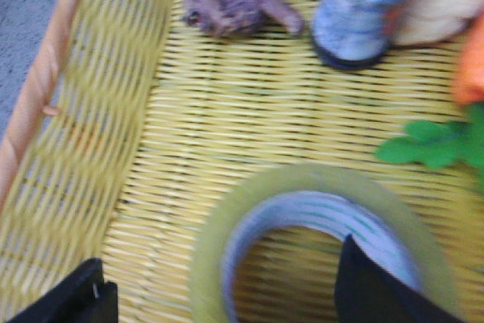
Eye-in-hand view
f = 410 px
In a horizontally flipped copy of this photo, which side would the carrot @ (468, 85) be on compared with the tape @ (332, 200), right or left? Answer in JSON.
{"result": "left"}
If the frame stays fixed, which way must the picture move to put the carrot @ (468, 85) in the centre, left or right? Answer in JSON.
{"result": "left"}
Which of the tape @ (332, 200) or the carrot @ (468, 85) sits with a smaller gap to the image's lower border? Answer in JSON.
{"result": "the tape"}
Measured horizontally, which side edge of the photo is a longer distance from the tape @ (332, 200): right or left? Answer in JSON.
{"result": "left"}
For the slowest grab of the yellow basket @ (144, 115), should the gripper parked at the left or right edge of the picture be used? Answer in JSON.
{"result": "right"}
